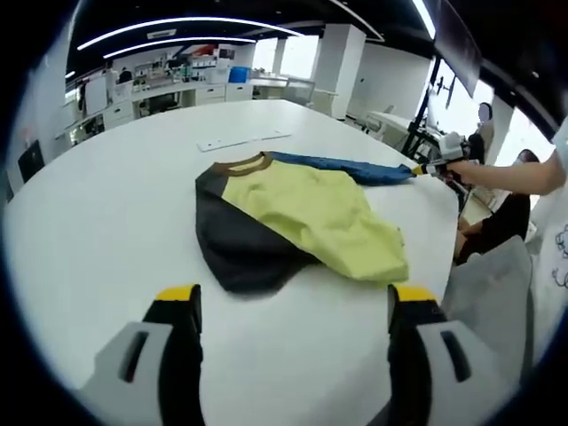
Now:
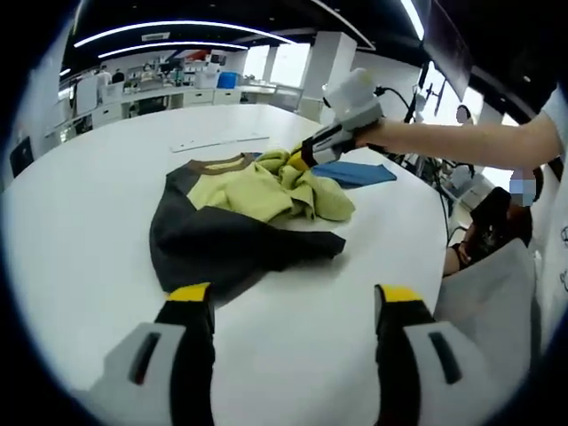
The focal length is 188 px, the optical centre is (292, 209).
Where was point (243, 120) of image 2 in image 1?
[263, 117]
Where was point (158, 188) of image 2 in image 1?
[189, 191]
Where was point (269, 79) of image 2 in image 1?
[279, 71]
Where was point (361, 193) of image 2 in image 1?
[380, 192]
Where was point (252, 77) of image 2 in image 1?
[262, 70]
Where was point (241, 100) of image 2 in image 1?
[254, 94]
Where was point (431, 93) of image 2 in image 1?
[442, 87]
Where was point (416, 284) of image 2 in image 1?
[428, 276]
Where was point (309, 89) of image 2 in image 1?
[320, 81]
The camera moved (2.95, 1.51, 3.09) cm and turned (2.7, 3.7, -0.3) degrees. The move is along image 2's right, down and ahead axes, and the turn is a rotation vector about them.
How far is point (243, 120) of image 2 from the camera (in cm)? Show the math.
In image 1: (263, 117)
Lens distortion: too large to triangulate
Depth ≈ 67.6 cm
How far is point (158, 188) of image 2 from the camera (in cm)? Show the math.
In image 1: (189, 191)
Lens distortion: too large to triangulate
Depth ≈ 26.2 cm
